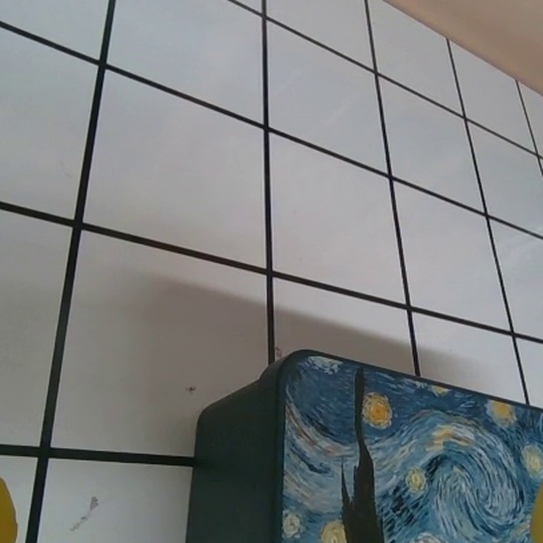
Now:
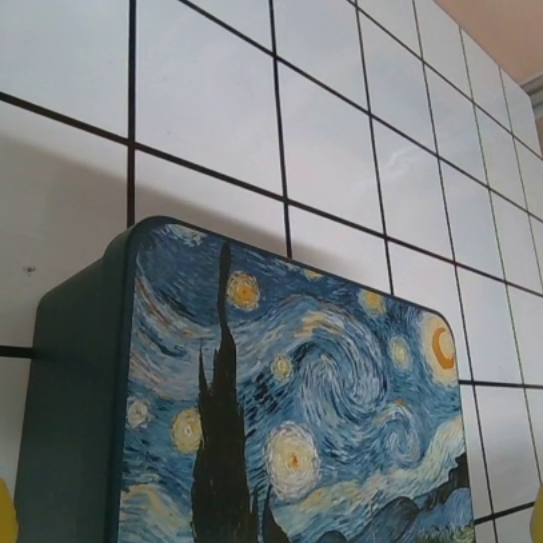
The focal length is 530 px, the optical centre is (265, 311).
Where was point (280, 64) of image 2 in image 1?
[396, 183]
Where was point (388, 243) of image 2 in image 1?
[517, 340]
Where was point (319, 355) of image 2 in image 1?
[451, 467]
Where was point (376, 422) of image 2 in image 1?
[515, 534]
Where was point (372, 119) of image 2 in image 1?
[490, 219]
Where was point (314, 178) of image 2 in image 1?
[435, 283]
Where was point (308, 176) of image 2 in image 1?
[430, 283]
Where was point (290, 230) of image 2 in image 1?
[415, 336]
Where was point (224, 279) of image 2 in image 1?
[360, 401]
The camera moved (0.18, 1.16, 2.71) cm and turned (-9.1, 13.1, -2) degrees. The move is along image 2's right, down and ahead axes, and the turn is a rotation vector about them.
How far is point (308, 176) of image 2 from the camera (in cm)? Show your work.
Same point in image 1: (430, 283)
Lens distortion: small
With the camera's turn undone = (430, 283) rotated by (9.1, -13.1, 2) degrees = (308, 204)
Shift in y = 204 - 176 = 28 px
Pixels from centre = 204 - 311 = -107 px
Depth = (focal length × move down - pixels from centre × move ahead) / shift = (530 × 1.16 - (-107) × 2.71) / 28 = (614.8 - (-289.97)) / 28 = 904.77 / 28 = 32.3 cm
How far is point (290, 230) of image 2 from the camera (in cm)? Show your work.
Same point in image 1: (415, 336)
Lens distortion: small
With the camera's turn undone = (415, 336) rotated by (9.1, -13.1, 2) degrees = (291, 255)
Shift in y = 255 - 230 = 25 px
Pixels from centre = 255 - 311 = -56 px
Depth = (focal length × move down - pixels from centre × move ahead) / shift = (530 × 1.16 - (-56) × 2.71) / 25 = (614.8 - (-151.76)) / 25 = 766.56 / 25 = 30.7 cm
